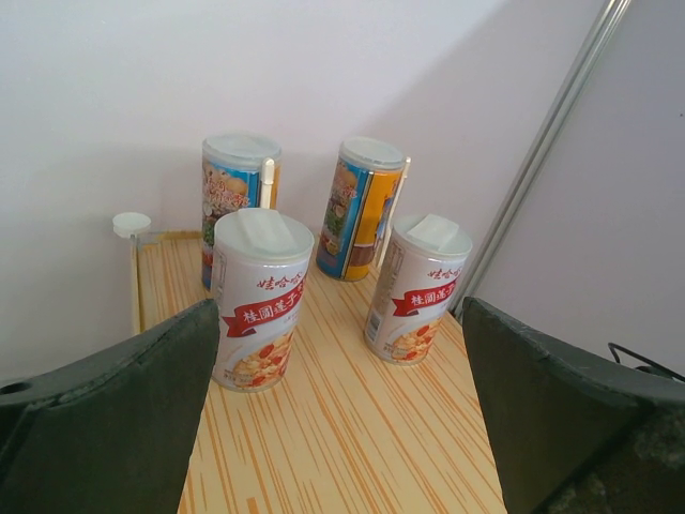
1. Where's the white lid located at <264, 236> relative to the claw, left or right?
left
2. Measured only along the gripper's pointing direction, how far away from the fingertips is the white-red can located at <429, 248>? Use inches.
5.0
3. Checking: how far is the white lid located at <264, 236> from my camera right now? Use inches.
10.6
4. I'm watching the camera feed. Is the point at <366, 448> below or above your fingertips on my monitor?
below
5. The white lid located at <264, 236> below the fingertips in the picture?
no
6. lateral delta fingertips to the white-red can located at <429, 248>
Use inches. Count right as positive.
+2.6
